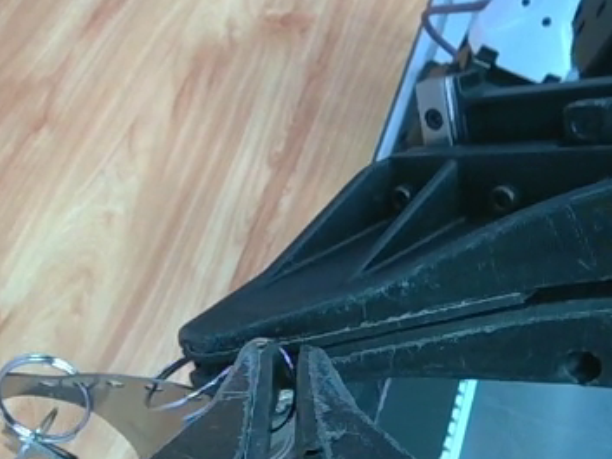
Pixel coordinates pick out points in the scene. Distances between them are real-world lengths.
**Question:** How much is the distance from the spot at (7, 257) to the spot at (423, 423)? No need to be exact.
**Answer:** Approximately 32 cm

**Question:** From the camera, how far is the spot at (7, 257)? No need to be exact.
**Answer:** Approximately 52 cm

**Question:** How far away does the spot at (423, 423) sit from the point where this was shot? No need to be exact.
**Answer:** Approximately 54 cm

**Question:** Let me know the depth of the spot at (286, 108). No need to be exact.
**Answer:** Approximately 64 cm

